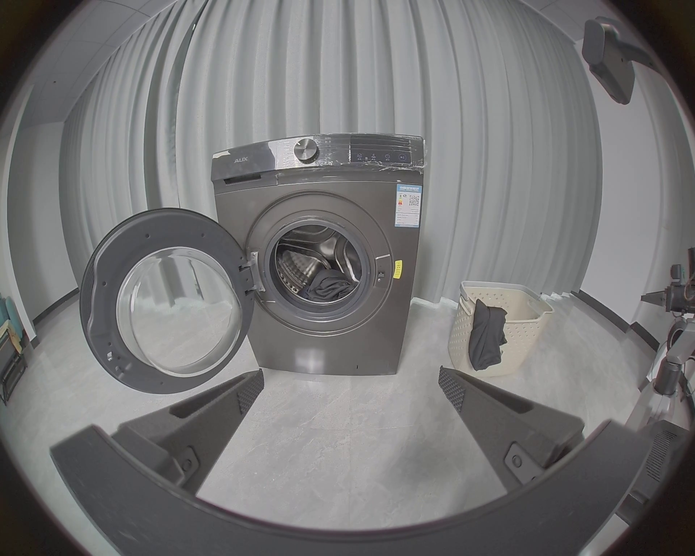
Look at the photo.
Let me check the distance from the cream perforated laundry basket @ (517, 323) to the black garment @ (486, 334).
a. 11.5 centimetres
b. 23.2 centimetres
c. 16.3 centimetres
c. 16.3 centimetres
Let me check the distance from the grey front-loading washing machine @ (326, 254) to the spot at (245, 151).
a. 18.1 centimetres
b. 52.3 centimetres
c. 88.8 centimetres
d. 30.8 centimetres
b. 52.3 centimetres
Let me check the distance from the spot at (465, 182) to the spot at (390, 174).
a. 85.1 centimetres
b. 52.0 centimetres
a. 85.1 centimetres
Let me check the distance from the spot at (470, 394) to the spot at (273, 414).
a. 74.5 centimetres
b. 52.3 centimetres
a. 74.5 centimetres
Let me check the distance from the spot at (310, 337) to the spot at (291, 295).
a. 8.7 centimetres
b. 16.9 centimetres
b. 16.9 centimetres
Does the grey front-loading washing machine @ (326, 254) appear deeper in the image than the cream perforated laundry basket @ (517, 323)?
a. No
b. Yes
b. Yes
